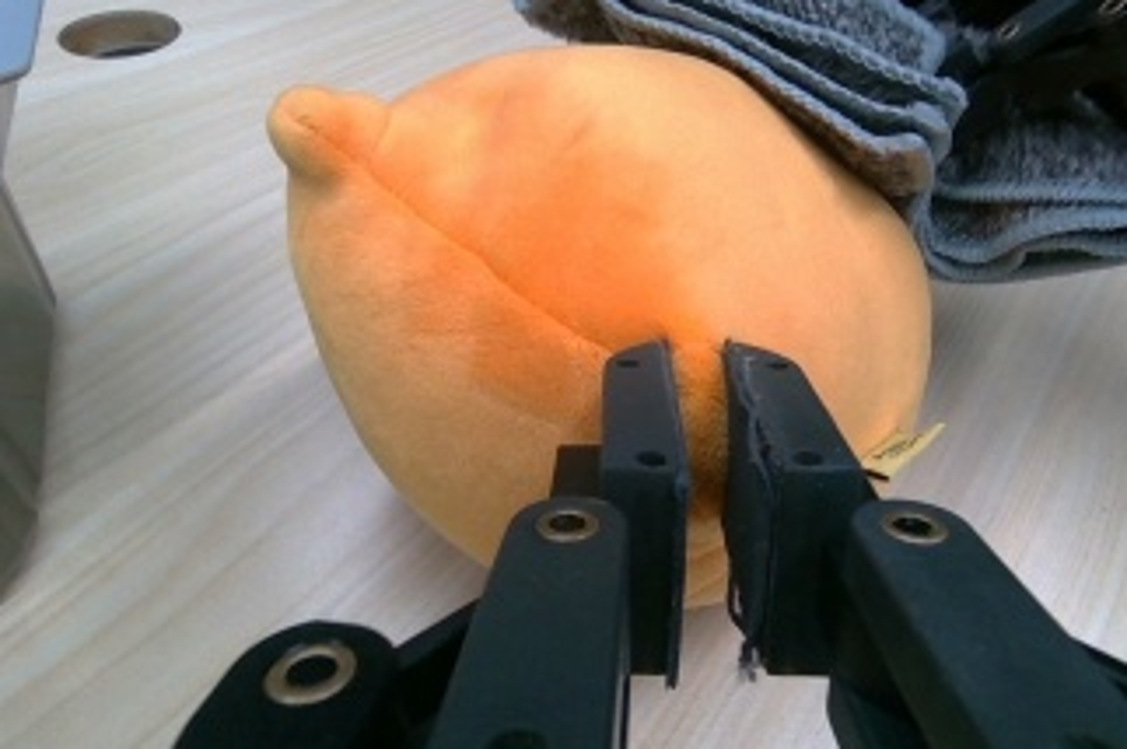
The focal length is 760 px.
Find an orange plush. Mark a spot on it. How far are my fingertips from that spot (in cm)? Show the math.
Where the fingertips would meet: at (695, 421), depth ~ 11.4 cm
Orange plush: at (572, 208), depth ~ 11.0 cm
Forward = object depth - fingertip depth = 11.0 - 11.4 = -0.4 cm
Right of the fingertips ~ -1.8 cm
Down from the fingertips ~ -3.1 cm
Distance = sqrt(forward**2 + right**2 + down**2) = sqrt((-0.4)**2 + (-1.8)**2 + (-3.1)**2) = 3.6 cm
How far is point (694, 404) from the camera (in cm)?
10.4
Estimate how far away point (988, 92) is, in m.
0.173
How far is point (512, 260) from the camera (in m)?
0.109
